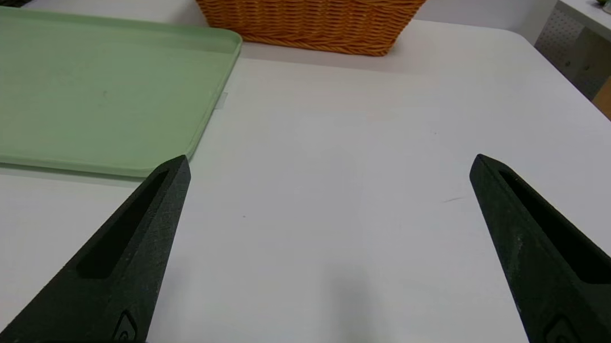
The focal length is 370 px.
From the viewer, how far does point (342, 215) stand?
253mm

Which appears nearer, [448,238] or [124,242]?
[124,242]

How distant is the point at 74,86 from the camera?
339mm

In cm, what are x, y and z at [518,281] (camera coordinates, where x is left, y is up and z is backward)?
(-5.2, -2.7, -9.0)

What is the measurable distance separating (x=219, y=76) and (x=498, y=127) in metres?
0.282

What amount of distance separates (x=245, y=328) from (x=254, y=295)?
0.020 metres

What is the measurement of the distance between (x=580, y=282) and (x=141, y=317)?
9.1 centimetres

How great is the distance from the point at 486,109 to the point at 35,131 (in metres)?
0.413

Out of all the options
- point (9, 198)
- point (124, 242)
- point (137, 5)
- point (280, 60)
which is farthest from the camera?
point (137, 5)

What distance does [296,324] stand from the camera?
19.1 cm

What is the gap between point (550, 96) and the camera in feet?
1.385

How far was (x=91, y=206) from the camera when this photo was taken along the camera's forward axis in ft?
0.777

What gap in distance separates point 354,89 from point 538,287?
0.328 meters

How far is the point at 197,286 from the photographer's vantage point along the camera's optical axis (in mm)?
201

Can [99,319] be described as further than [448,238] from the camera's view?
No

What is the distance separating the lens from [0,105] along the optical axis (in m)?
0.306

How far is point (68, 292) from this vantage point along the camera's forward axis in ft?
0.219

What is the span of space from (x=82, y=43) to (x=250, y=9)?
0.627ft

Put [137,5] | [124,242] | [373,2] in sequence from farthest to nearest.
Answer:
[137,5]
[373,2]
[124,242]

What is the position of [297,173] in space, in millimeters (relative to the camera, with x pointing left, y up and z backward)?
(6, -1, -281)

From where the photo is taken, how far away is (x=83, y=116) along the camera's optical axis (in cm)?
30.5

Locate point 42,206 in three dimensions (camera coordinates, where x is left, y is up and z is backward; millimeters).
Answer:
(171, -22, -233)

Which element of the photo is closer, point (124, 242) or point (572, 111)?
point (124, 242)
